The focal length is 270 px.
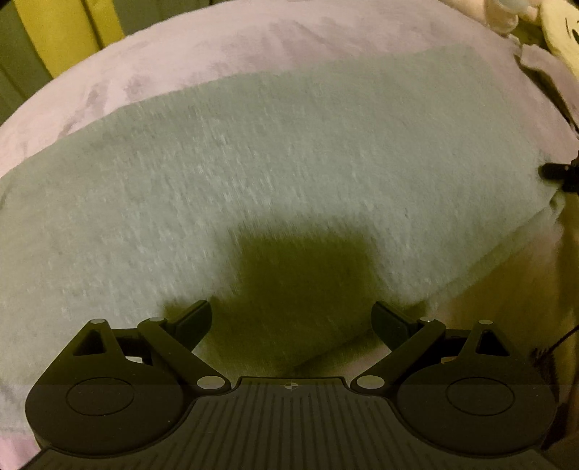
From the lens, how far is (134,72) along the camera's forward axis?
0.245 metres

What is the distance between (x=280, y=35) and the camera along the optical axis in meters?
0.265

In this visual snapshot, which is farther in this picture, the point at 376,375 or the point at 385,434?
the point at 376,375

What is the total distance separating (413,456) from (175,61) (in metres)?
0.366

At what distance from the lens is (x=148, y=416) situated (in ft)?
0.145

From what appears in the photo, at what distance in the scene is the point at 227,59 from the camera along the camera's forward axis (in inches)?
9.68

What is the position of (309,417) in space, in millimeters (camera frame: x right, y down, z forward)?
(4, 39, 50)

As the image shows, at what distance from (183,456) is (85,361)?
0.151 feet

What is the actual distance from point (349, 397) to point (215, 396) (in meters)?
0.032

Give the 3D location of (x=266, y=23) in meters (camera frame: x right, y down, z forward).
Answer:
(-0.031, -0.291, 0.278)

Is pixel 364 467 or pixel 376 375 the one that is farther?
pixel 376 375

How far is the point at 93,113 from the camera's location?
228 mm

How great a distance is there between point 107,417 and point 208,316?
0.289 feet

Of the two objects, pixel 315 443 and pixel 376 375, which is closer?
pixel 315 443

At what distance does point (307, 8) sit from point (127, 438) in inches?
18.94

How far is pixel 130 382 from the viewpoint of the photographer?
0.054 m

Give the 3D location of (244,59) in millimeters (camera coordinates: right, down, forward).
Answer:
(-50, -196, 245)

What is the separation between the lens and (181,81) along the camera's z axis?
234 mm

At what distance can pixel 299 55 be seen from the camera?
0.815ft

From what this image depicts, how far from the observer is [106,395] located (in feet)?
0.154

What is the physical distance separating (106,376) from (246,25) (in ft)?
1.299
